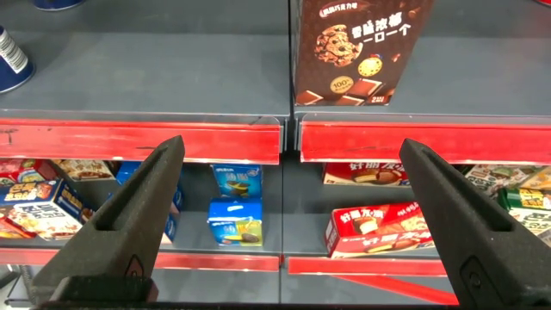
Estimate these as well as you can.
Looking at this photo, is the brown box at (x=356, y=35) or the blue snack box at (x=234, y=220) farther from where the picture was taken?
The blue snack box.

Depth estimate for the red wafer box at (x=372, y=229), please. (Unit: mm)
About 493 millimeters.

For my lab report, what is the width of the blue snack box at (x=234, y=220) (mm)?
About 95 millimeters.

